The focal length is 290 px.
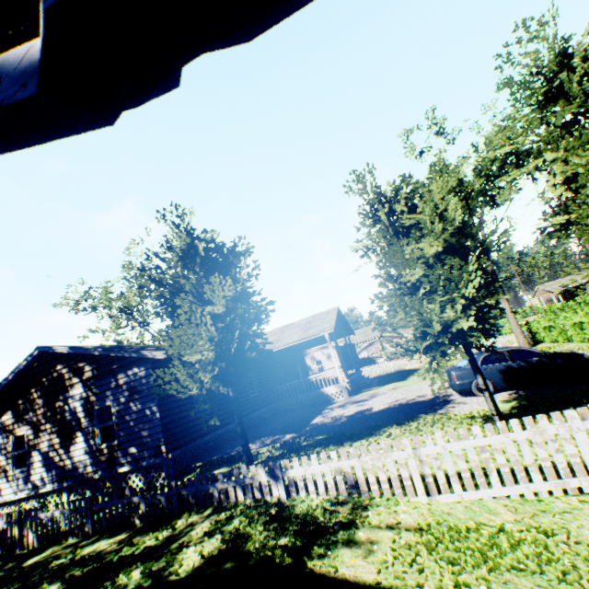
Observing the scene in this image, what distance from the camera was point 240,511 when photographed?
237 inches

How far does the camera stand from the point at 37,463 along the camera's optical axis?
40.7ft

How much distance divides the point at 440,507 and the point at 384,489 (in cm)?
96

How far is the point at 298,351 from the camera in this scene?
28.8m

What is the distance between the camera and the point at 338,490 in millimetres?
6031

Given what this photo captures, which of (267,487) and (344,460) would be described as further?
(267,487)

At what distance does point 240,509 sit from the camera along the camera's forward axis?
611 cm

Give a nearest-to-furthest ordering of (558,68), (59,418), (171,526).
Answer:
(171,526), (558,68), (59,418)

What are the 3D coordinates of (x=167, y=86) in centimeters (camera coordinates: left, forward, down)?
(29, 68, -48)

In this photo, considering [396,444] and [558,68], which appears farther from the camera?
[558,68]

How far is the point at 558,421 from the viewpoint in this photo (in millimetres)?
4969

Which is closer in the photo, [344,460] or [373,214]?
[344,460]

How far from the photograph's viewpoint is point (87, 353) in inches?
491

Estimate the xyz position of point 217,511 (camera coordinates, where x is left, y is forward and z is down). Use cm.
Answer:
(165, 634, 466)

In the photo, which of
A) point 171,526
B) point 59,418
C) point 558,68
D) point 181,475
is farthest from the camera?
point 59,418

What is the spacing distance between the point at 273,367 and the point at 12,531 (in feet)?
49.8

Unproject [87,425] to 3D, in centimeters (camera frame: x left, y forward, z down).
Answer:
(832, 1186, 528)

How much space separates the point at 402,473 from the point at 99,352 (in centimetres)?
1148

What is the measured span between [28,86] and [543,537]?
6.58m

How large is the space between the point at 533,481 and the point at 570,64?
340 inches

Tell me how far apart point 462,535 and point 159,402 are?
1012 cm

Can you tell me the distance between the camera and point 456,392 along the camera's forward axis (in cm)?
1181

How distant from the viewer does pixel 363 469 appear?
21.3 feet
